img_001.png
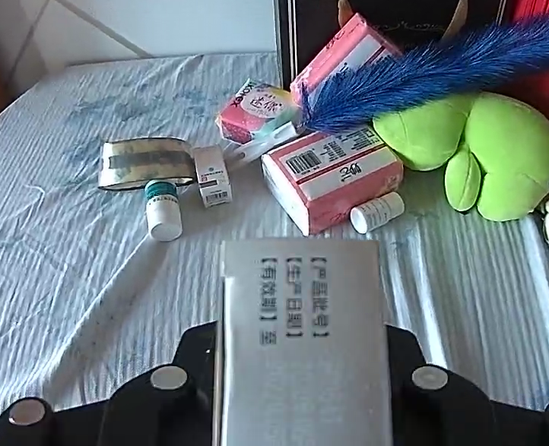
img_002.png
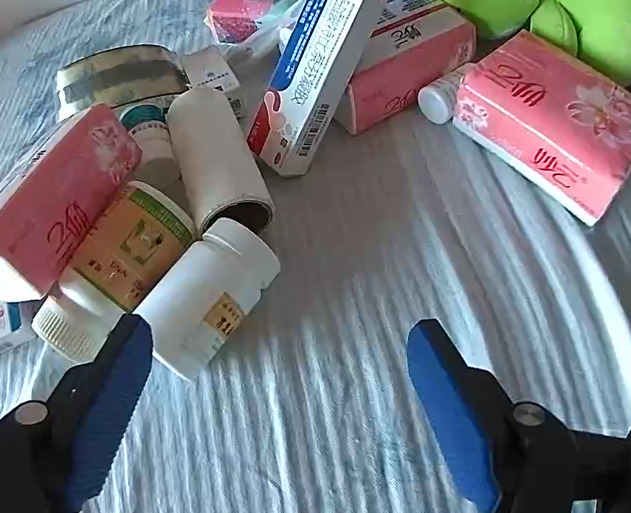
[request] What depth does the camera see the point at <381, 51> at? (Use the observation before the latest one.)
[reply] 0.448 m
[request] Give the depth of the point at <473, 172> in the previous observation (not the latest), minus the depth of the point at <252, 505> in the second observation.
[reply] 0.229 m
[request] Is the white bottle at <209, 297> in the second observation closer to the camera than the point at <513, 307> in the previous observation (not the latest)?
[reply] yep
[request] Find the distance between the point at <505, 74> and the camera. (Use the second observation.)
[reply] 0.241 m
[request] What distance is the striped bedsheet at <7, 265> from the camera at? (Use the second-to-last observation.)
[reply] 0.461 m
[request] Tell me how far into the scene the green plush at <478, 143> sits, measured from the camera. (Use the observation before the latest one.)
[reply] 0.426 m
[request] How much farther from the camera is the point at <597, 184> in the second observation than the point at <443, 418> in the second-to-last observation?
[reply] 0.144 m
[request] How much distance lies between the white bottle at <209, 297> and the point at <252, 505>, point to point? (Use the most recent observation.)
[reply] 0.108 m
